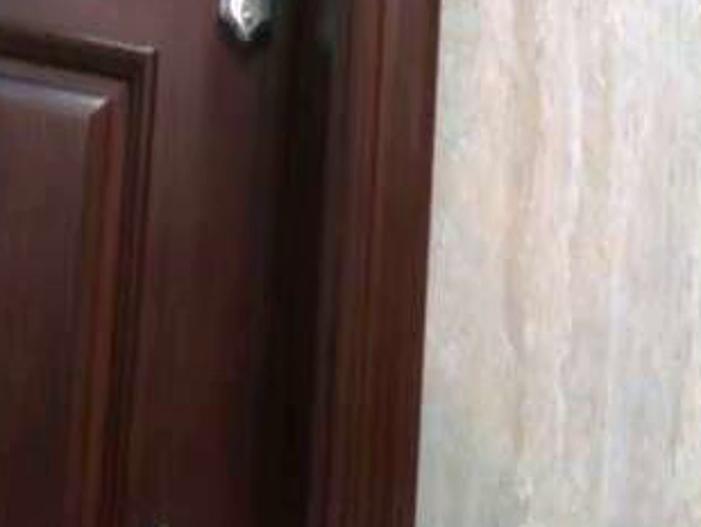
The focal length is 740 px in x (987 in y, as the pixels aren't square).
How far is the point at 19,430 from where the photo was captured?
529 mm

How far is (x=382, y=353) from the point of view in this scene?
51.0cm

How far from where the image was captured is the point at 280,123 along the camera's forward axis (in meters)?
0.61

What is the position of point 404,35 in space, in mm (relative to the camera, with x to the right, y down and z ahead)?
(39, -121, 534)

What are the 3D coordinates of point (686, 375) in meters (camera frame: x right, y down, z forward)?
(0.282, 0.072, 0.630)

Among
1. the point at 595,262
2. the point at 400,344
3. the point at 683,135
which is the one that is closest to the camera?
the point at 400,344

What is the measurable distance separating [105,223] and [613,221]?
40.6 centimetres

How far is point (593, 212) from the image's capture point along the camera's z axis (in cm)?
60.6

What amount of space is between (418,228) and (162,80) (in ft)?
0.73

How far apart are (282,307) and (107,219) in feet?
0.47

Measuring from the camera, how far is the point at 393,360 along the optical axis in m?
0.51

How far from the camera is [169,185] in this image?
57.8cm

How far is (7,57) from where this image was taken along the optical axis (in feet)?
1.77

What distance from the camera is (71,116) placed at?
55.5cm

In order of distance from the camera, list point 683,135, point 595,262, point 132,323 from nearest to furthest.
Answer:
1. point 132,323
2. point 595,262
3. point 683,135

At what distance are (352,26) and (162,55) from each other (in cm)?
15.8

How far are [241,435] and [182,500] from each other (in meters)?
0.06

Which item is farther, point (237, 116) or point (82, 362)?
point (237, 116)

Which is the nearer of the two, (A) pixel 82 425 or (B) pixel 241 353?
(A) pixel 82 425

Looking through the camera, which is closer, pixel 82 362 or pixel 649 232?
pixel 82 362

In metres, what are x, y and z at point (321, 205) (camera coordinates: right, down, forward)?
(-0.021, -0.030, 0.535)

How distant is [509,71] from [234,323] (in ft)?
0.86

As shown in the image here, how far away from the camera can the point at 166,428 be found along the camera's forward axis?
1.859 ft
